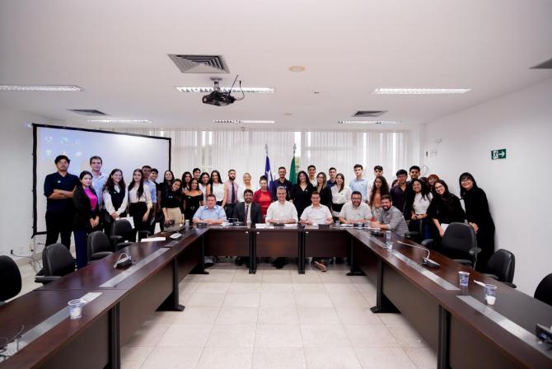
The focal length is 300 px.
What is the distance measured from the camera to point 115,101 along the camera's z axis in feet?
16.5

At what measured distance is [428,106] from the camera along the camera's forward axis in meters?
5.28

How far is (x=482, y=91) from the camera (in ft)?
14.0

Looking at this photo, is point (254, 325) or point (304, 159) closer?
point (254, 325)

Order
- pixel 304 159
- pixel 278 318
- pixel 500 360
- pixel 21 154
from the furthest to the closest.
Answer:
pixel 304 159, pixel 21 154, pixel 278 318, pixel 500 360

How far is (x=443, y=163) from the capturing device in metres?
6.24

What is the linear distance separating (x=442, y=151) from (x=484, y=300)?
5.08 m

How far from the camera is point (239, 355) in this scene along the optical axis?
2482 millimetres

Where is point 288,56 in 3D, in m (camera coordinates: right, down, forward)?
(0.13, -1.34, 3.10)

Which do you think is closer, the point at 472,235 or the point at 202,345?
the point at 202,345

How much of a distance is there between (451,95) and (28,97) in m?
6.66

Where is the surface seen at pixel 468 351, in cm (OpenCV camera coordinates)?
(118, 102, 181)

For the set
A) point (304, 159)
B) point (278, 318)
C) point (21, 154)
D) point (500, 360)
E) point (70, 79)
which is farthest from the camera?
point (304, 159)

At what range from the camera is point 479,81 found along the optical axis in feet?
12.6

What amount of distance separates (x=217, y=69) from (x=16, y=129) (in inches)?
184

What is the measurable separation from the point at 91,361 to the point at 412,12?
3.27m

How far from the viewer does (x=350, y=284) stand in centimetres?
420

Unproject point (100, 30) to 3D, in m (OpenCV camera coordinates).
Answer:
(-1.53, -1.34, 2.57)

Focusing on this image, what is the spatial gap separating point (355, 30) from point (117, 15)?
1.93 meters

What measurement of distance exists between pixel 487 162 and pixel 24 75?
6.85m

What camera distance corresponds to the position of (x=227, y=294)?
3.81 m

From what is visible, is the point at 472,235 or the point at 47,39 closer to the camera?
the point at 47,39

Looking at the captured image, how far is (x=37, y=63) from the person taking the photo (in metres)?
3.33
